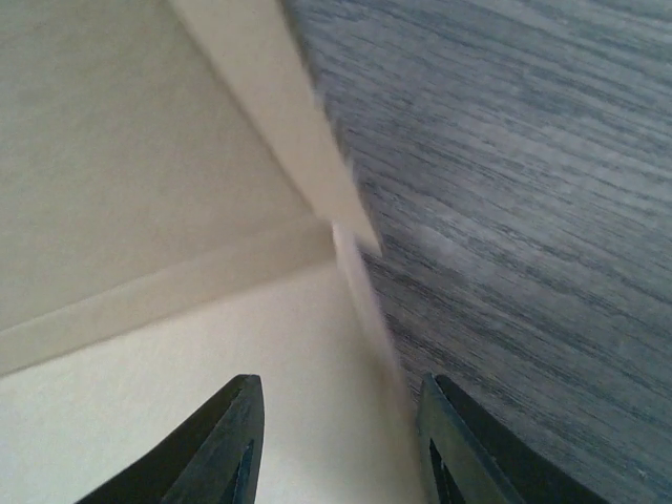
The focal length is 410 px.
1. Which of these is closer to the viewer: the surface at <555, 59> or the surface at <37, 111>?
the surface at <555, 59>
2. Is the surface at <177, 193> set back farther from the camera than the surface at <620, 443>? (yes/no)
yes
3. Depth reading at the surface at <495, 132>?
5.5 inches
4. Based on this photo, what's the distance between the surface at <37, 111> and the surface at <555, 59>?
8.5 inches
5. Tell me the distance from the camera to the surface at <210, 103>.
6.4 inches
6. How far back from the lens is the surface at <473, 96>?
5.7 inches
